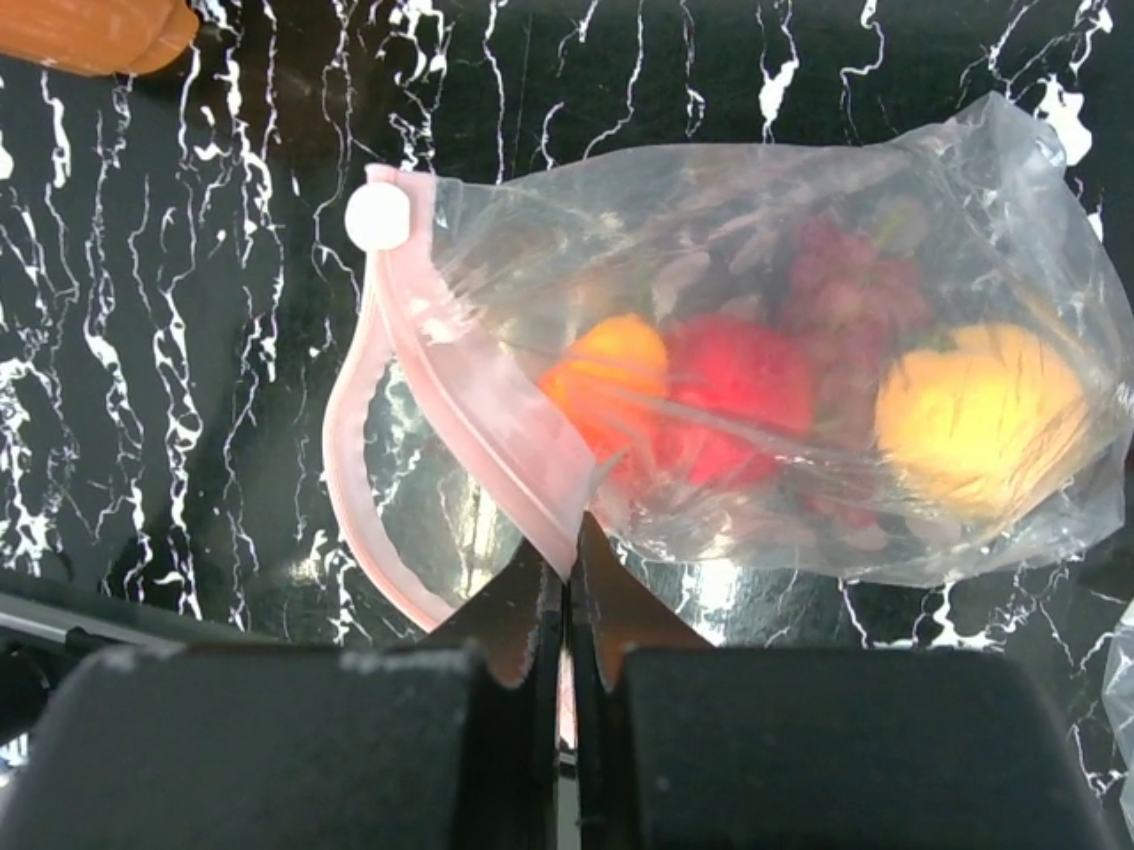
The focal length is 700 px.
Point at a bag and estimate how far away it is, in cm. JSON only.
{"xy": [837, 362], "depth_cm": 35.1}
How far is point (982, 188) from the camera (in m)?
0.326
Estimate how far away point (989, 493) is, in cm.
34.4
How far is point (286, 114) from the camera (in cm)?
39.1
